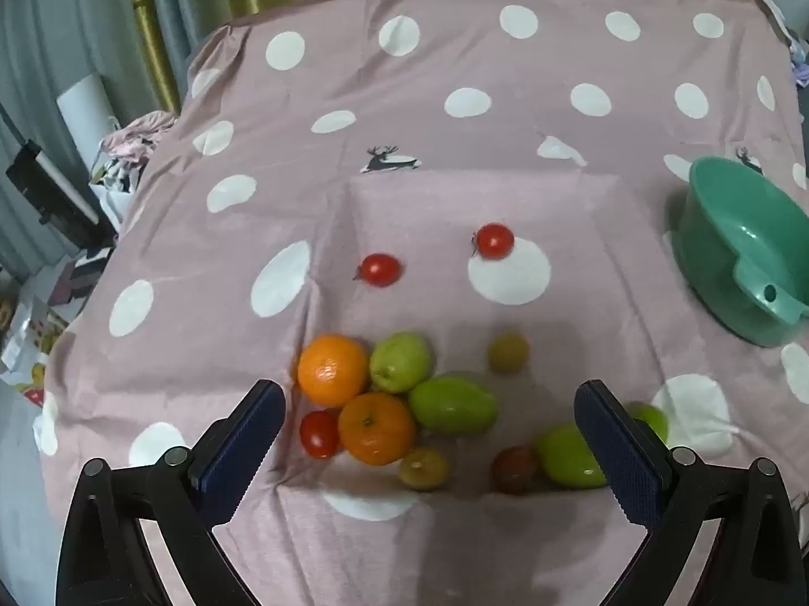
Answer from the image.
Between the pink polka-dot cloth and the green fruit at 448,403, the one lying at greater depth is the pink polka-dot cloth.
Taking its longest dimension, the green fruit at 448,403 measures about 2.0 in.
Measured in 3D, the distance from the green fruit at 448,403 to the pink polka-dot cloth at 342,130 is 16.3 in.
